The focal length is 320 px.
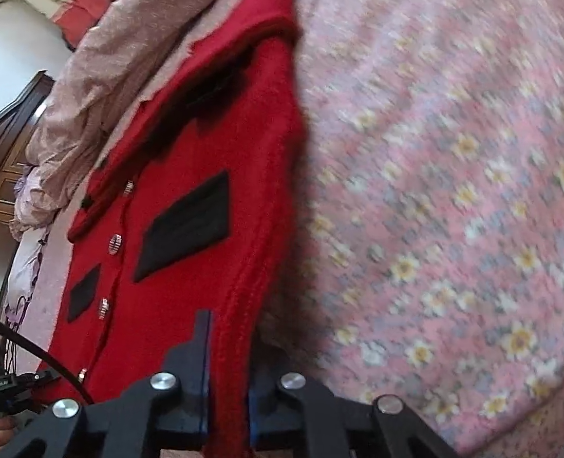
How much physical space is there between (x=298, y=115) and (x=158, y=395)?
143 millimetres

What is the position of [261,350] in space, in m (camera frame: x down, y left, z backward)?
(0.039, 0.006, -0.097)

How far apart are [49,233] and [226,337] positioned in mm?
1085

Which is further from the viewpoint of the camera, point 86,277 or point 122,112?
point 122,112

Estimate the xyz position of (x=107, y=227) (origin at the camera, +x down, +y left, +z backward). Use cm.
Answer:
(-0.3, 20.1, -32.7)

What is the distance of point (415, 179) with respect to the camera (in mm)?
113

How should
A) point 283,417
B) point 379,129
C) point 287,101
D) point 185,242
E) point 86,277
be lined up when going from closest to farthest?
point 283,417, point 379,129, point 287,101, point 185,242, point 86,277

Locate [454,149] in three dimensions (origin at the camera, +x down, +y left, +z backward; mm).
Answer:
(-30, -68, -106)

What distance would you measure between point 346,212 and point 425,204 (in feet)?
0.110

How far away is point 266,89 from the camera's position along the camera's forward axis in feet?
0.586

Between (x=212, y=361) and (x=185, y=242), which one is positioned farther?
(x=185, y=242)

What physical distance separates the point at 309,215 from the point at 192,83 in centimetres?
17.9

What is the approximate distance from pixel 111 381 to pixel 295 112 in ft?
0.712

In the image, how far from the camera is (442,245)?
0.100 m

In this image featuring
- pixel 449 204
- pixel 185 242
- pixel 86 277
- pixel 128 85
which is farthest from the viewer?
pixel 128 85

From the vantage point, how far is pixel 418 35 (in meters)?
0.132

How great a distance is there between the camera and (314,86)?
0.173 metres

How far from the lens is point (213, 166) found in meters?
0.198

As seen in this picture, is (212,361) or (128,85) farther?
(128,85)

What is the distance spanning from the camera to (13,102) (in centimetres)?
134.8

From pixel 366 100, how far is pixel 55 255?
2.547 ft

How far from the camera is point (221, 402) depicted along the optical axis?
78mm

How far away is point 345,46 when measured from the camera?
0.552 feet
